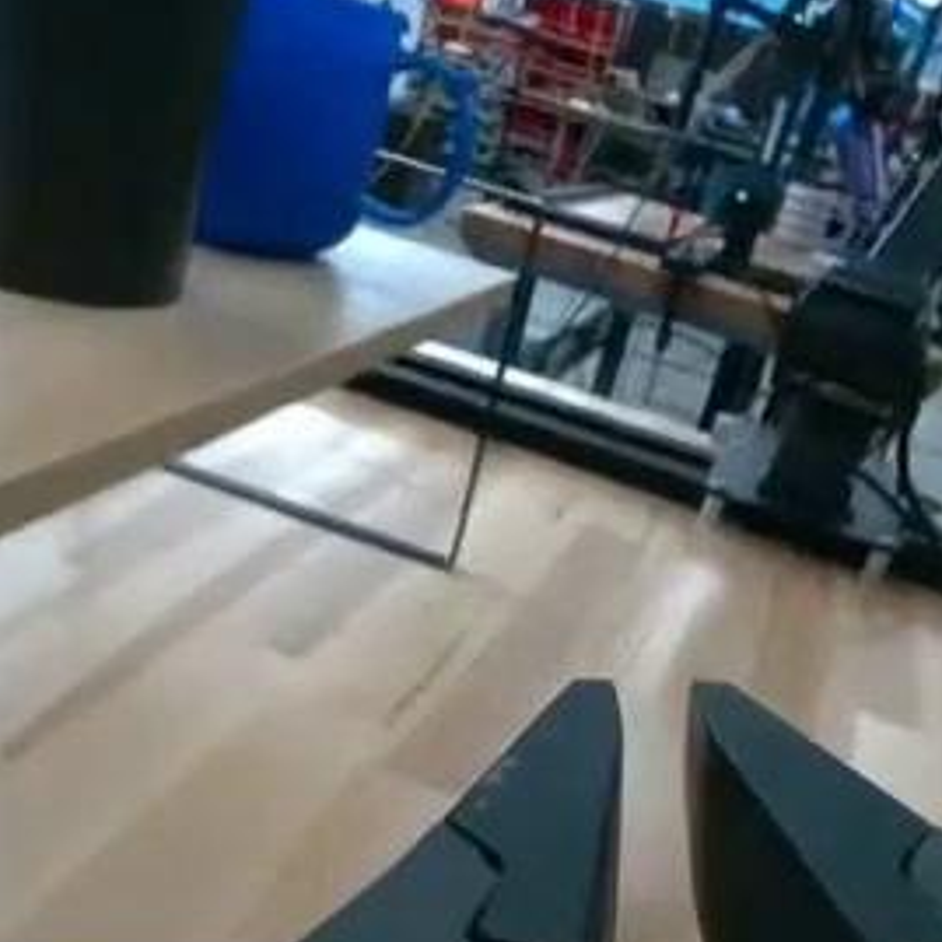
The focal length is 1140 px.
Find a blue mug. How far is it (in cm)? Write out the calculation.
Location: (320, 47)
Endpoints: (312, 257), (380, 3)
Span in the image = √((380 - 312)² + (257 - 3)²) = 263 px
True span ≈ 9.0 cm
Distance from the camera = focal length · true span / span in the image = 1140 · 9.0 / 263 = 39.0 cm
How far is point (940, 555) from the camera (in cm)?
71.4
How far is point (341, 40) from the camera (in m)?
0.380
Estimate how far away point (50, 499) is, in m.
0.221
